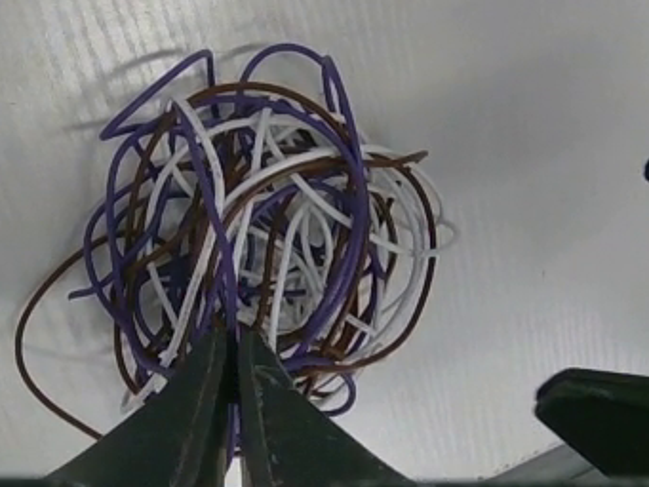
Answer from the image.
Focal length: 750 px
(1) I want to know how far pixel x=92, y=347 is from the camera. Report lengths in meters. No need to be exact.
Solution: 0.21 m
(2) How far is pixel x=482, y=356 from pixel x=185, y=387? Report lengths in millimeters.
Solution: 174 mm
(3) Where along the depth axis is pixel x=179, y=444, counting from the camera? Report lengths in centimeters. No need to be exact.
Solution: 9 cm
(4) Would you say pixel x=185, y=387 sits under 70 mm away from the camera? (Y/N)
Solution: N
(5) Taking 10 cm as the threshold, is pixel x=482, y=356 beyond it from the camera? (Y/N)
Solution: Y
